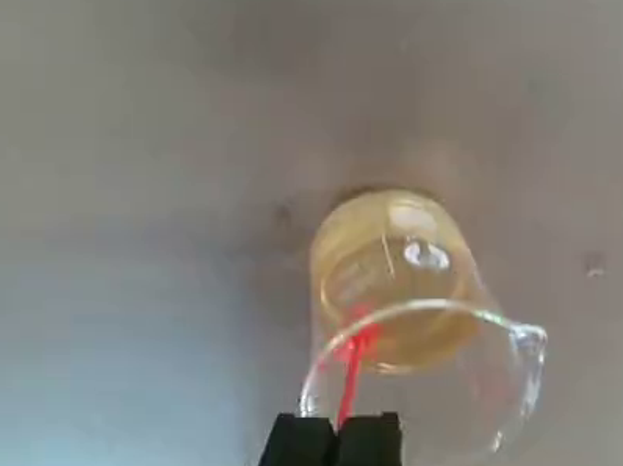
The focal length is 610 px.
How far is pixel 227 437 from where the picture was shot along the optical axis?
0.327 m

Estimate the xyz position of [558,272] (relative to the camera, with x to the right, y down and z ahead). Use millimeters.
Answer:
(118, 19, 279)

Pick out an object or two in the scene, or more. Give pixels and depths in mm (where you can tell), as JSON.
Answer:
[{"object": "measuring cup", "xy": [418, 343]}, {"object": "solution", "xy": [395, 265], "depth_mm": 204}]

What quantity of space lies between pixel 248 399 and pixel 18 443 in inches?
4.84

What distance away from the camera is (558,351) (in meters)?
0.301

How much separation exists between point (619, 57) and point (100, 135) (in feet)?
0.683

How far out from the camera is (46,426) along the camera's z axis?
1.056 ft

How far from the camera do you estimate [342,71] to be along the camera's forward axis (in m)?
0.236

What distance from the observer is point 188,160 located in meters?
0.254

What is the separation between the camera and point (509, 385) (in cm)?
20.7

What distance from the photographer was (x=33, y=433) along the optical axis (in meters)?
0.325

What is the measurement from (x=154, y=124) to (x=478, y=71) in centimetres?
12.9

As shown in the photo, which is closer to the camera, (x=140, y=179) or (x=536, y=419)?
(x=140, y=179)

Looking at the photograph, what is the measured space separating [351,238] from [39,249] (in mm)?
138

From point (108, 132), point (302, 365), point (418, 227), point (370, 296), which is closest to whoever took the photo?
point (370, 296)

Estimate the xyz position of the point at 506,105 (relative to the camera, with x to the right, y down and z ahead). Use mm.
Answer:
(79, -52, 242)

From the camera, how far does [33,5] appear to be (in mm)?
227

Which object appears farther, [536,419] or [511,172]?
[536,419]
